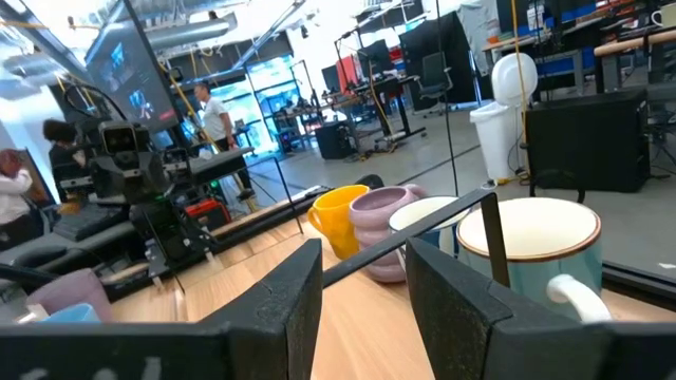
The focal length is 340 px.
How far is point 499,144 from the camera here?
2427mm

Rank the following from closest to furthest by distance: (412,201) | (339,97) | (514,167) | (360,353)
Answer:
(360,353) < (412,201) < (514,167) < (339,97)

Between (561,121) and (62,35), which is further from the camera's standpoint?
(62,35)

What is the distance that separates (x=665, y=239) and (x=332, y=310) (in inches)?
70.33

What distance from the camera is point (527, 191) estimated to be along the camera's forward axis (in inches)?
89.48

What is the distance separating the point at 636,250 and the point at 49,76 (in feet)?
19.283

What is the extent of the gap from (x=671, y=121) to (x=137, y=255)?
2.689m

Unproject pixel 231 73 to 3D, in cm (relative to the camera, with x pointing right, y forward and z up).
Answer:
(-145.6, 481.3, 167.2)

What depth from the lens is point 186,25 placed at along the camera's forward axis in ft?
14.853

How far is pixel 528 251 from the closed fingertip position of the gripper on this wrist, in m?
0.171

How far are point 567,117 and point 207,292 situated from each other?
2.086 meters

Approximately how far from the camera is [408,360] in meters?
0.267

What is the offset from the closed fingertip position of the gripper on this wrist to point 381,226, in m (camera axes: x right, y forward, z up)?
(0.045, 0.299, -0.023)

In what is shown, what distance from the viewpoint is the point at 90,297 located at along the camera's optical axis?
0.508 meters

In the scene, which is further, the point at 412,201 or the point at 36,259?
the point at 36,259

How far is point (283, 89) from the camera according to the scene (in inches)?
198.61

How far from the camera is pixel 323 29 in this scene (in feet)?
16.582

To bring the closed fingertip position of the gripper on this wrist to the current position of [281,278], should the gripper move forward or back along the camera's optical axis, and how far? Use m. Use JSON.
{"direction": "back", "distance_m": 0.034}

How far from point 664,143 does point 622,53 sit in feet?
1.878

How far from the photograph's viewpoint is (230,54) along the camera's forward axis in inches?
195.99

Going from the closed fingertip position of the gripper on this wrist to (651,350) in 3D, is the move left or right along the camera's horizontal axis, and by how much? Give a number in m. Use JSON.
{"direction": "right", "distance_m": 0.021}

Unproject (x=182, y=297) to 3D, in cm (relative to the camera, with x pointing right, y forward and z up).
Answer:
(-26.3, 58.5, -18.1)

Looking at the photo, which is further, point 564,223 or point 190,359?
point 564,223

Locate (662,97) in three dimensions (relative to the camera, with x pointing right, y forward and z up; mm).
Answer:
(1808, 1871, 519)

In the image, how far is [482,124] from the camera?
245.7cm

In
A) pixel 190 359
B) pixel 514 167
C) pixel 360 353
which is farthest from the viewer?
pixel 514 167

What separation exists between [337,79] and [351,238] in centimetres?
467.3
